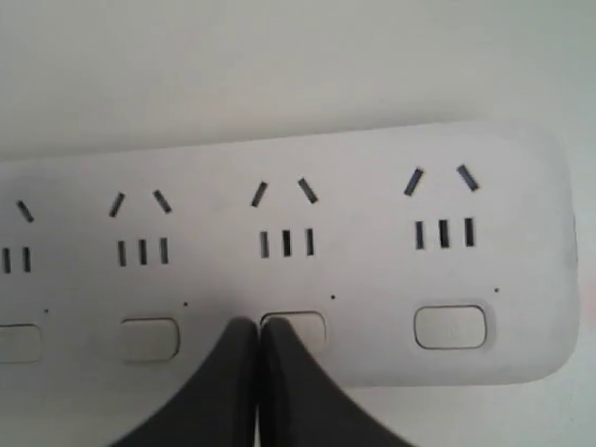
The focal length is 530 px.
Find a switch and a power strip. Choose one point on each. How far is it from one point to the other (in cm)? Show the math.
Switch: at (441, 327), depth ≈ 14.1 cm
Power strip: at (416, 249), depth ≈ 14.2 cm
Difference in the image plane ≈ 2.1 cm
Depth difference = 14.2 - 14.1 = 0.1 cm
Total distance = √(difference in the image plane² + depth difference²) = √(2.1² + 0.1²) = 2.1 cm
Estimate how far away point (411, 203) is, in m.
0.142
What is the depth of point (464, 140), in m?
0.141
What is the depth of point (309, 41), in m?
0.170
